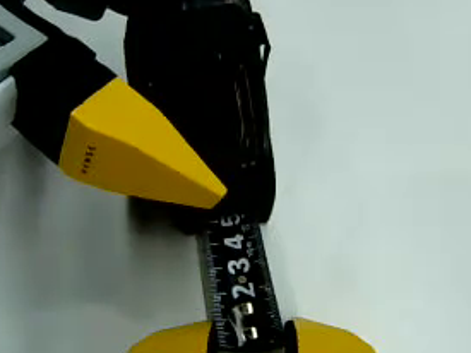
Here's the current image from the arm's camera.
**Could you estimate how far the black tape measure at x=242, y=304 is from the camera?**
11.0 centimeters from the camera.

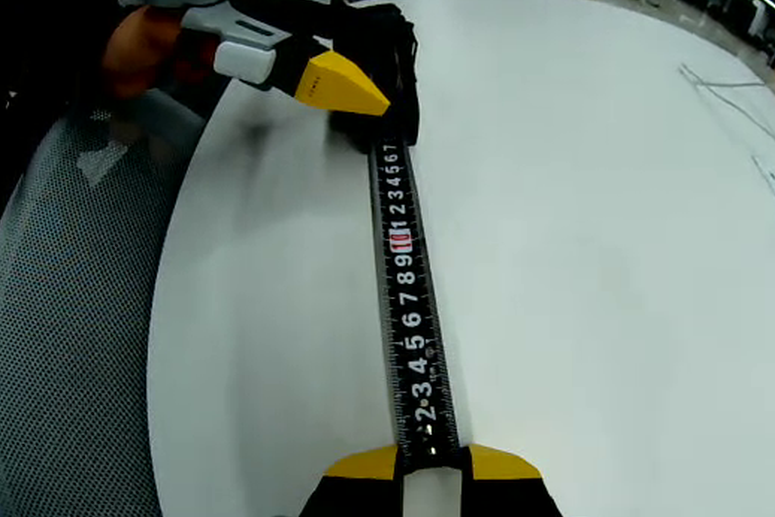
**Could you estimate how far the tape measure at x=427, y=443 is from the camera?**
10.6 centimeters from the camera.

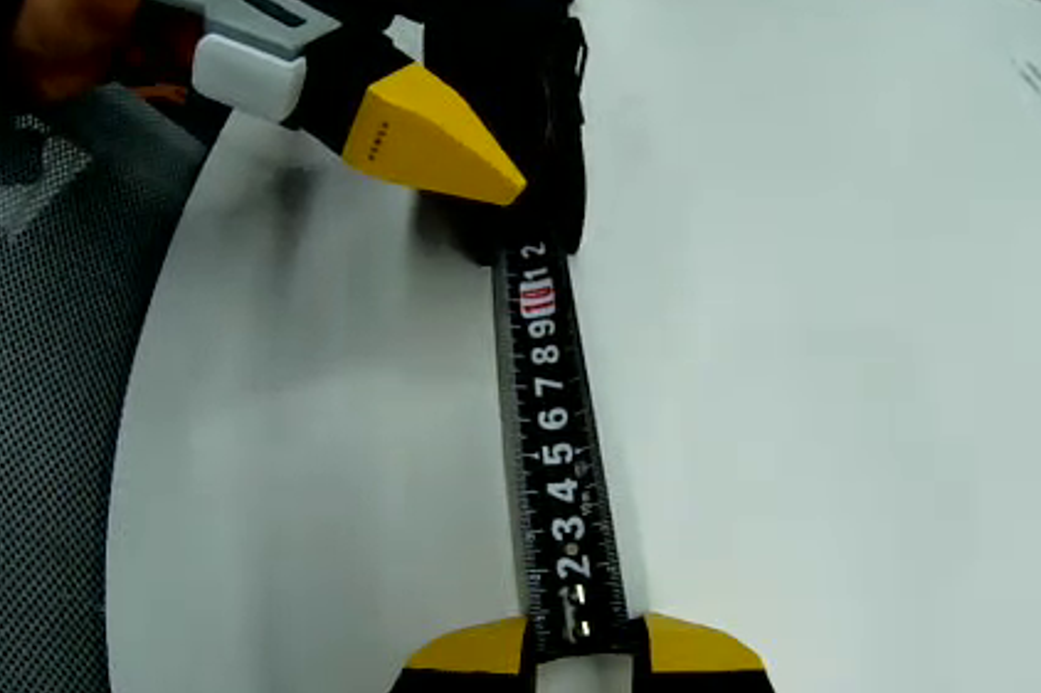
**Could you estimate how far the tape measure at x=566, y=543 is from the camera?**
11.3 centimeters from the camera.

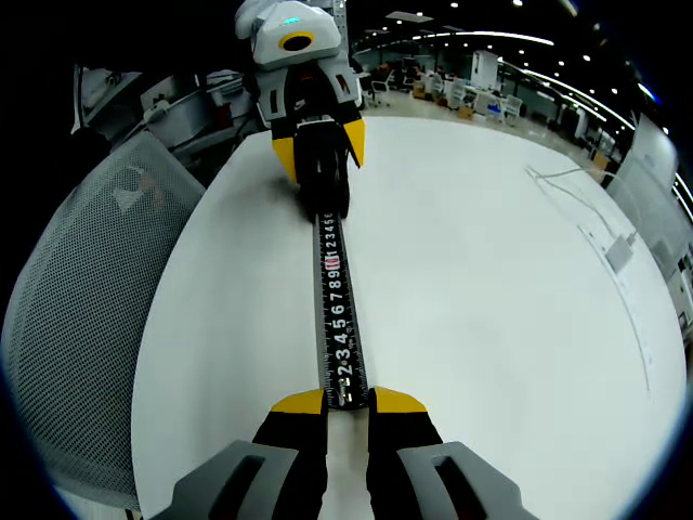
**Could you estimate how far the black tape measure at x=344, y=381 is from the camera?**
11.7 centimeters from the camera.

